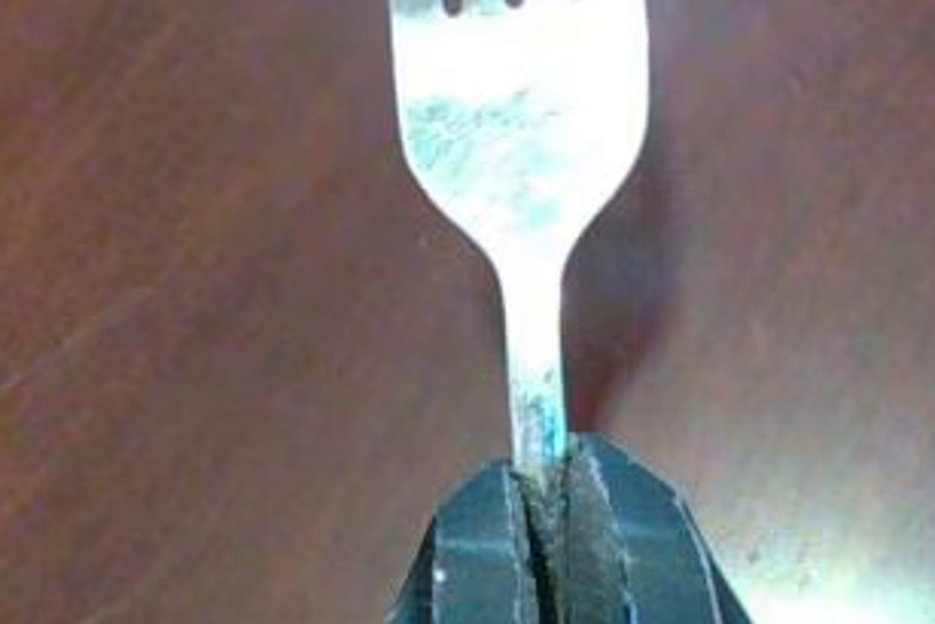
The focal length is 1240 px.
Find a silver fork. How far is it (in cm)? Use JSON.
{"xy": [525, 98], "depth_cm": 11.4}
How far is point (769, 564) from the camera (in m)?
0.130
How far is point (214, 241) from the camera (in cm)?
16.3
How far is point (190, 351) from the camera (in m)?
0.158
